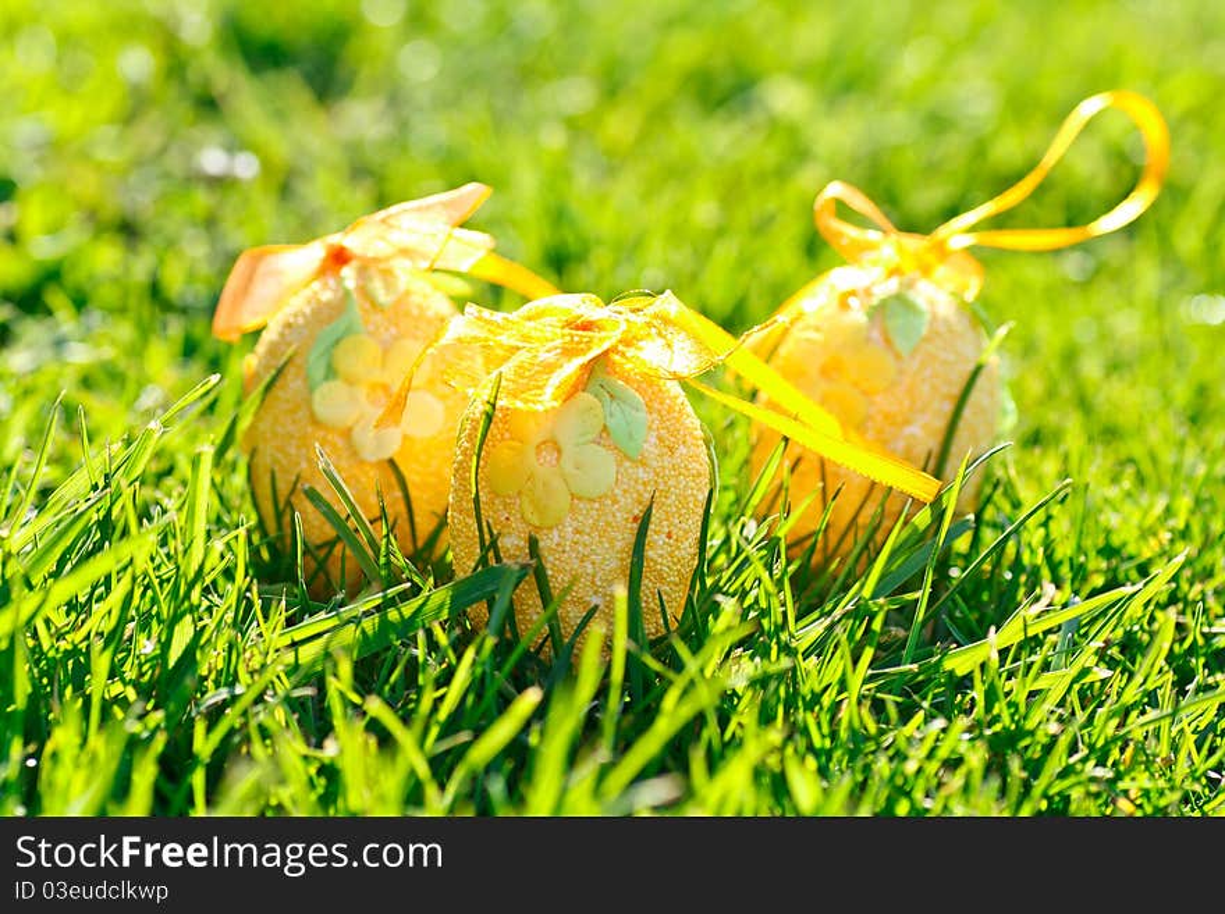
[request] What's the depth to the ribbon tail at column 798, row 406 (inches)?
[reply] About 14.8 in from the camera.
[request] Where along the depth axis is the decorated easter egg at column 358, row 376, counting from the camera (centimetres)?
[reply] 37.6 cm from the camera.
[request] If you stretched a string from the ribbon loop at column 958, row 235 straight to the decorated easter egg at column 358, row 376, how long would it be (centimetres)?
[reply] That's roughly 11.7 cm.
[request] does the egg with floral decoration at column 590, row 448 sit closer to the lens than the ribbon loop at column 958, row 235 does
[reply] Yes
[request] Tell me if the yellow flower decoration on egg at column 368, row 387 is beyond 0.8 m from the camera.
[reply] No
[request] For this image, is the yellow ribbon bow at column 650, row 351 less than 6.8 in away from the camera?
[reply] No
